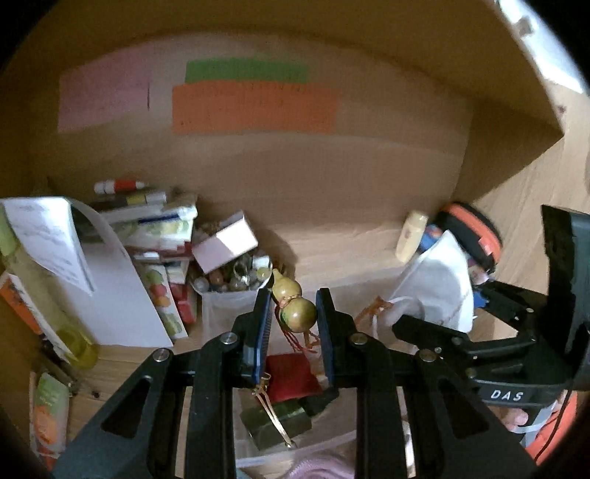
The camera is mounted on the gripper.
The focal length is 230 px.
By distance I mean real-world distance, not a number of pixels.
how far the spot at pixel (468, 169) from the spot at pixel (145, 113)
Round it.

56 cm

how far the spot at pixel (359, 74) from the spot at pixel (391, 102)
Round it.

7 cm

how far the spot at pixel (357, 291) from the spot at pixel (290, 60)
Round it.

33 cm

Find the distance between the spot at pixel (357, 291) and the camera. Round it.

33 cm

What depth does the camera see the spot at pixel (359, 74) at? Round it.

24 cm

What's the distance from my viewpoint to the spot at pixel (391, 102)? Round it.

27 cm

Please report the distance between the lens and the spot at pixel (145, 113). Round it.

19 cm

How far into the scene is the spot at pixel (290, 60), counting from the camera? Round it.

21 cm

